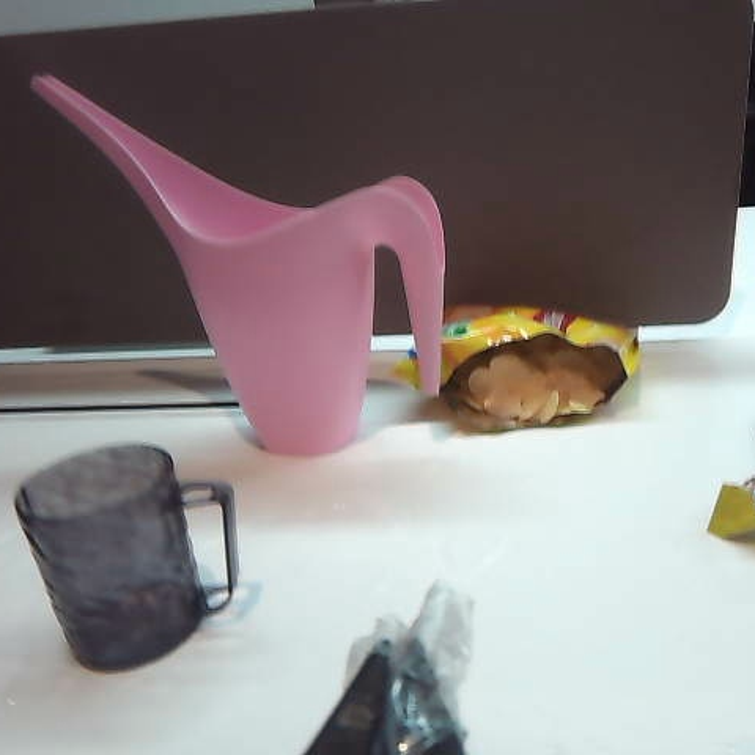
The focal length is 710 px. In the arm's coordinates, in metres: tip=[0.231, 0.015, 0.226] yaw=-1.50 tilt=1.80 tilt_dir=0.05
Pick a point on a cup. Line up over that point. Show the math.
Cup: at (103, 515)
Spot straight below the gripper: below the picture
Offset right in the picture ~ -0.179 m
Offset up in the picture ~ 0.229 m
Picture right, in the arm's axes = (cos(yaw), sin(yaw)) = (cos(-1.50), sin(-1.50)) = (0.071, -0.997)
Picture up, in the arm's axes = (-sin(yaw), cos(yaw)) = (0.997, 0.071)
Move = offset right * picture right + offset up * picture up = -0.179 * (0.071, -0.997) + 0.229 * (0.997, 0.071) = (0.216, 0.195) m
Target = tip + move = (0.231, 0.015) + (0.216, 0.195) = (0.447, 0.210) m
Length of the move = sqrt(0.216**2 + 0.195**2) = 0.291 m
Lined up already (within 0.02 m)? 0.291 >= 0.02, so no
